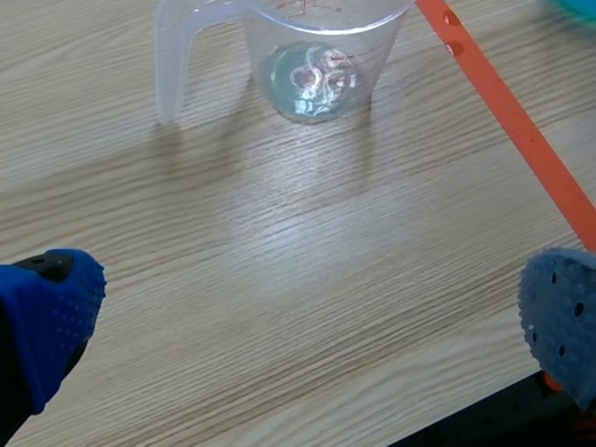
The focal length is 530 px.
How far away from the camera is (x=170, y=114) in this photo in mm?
307

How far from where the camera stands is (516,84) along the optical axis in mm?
340

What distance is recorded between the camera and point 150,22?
1.119ft

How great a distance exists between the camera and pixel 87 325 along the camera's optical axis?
0.100 m

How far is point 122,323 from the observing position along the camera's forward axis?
0.855ft

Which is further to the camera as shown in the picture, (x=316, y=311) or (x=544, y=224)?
(x=544, y=224)

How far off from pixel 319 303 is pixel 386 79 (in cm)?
15.1

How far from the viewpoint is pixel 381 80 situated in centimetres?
33.4

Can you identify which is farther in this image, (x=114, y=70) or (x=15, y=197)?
(x=114, y=70)

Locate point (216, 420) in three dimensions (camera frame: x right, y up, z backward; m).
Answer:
(-0.039, -0.095, -0.246)

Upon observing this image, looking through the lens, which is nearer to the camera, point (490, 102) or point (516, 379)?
point (516, 379)

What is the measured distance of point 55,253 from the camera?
0.322 ft

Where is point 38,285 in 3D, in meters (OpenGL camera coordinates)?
(-0.044, -0.010, -0.085)

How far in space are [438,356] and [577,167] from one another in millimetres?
146

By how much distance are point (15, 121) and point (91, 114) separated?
45 mm

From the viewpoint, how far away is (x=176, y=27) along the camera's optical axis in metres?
0.259

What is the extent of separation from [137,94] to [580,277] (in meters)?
0.283

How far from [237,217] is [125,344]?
0.089 meters

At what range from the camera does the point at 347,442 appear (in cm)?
24.7

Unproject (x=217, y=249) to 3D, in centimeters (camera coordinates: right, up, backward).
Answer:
(-4.3, -1.4, -28.1)

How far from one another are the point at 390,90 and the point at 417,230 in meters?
0.094

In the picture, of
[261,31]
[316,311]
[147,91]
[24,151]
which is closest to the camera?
[261,31]

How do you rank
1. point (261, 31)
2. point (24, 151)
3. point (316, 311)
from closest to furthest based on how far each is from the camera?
point (261, 31), point (316, 311), point (24, 151)
